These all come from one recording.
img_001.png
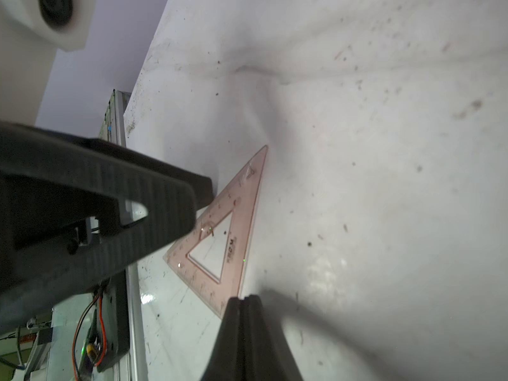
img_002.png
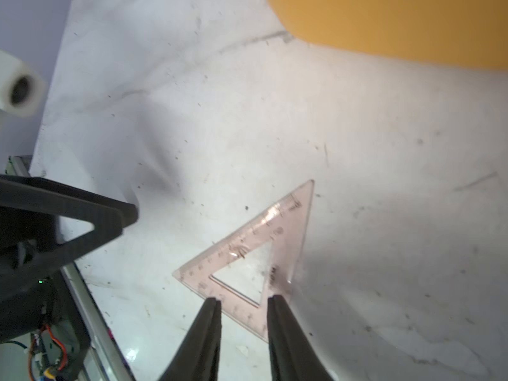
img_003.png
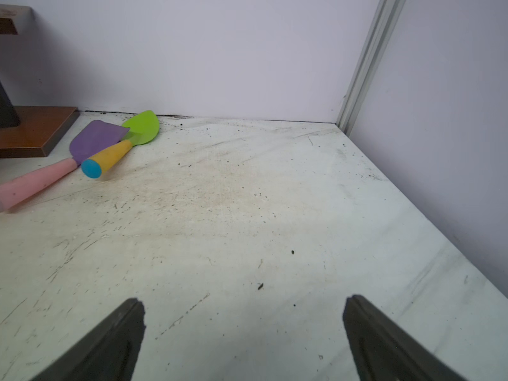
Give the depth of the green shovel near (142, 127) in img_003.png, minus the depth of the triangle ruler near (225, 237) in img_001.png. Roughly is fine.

12 inches

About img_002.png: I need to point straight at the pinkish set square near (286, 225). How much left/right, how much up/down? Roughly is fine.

1 inch to the right, 1 inch up

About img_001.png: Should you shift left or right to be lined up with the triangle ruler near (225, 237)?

left

